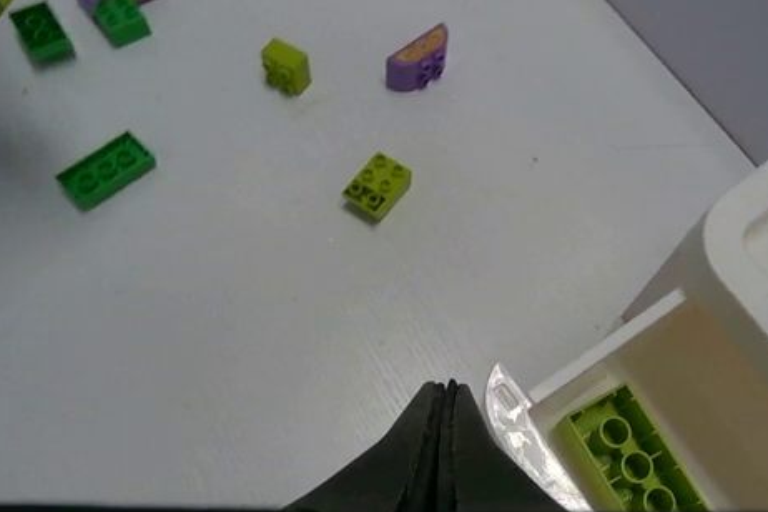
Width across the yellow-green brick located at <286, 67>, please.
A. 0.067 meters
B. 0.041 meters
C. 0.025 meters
B
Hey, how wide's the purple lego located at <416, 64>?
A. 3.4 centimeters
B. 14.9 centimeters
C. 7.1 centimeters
A
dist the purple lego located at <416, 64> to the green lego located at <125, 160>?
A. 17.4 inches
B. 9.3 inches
B
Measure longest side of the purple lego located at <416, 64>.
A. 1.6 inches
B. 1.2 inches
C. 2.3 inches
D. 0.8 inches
C
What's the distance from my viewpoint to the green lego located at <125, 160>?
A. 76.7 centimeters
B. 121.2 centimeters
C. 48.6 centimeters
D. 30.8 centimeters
C
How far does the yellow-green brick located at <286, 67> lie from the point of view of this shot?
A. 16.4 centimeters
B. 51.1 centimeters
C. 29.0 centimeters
B
